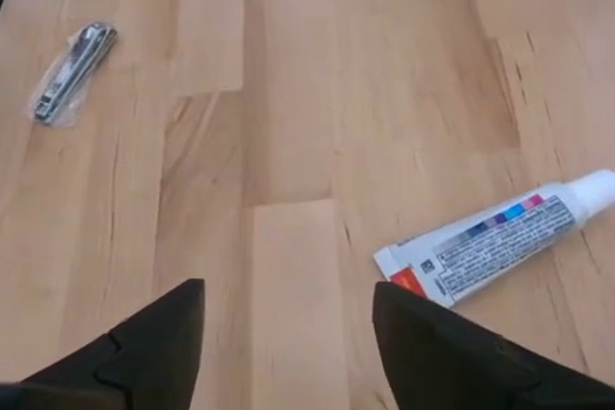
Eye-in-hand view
If x were measured rightward from the left edge, which of the toothpaste tube and the image centre would have the higher x, the centre or the object?
a. the object b. the centre
a.

Is the white cap at 599,189 the wrong answer to 'which is more to the left in this image, the white cap at 599,189 or the toothpaste tube?'
a. no b. yes
b.

If you cut the photo in half but wanted to keep the white cap at 599,189, which half would you throw away, right or left?
a. right b. left
b.

If pixel rows were numbered from the bottom of the photo upward, which of the white cap at 599,189 or the toothpaste tube would sit on a lower-numbered row?
a. the white cap b. the toothpaste tube
b.

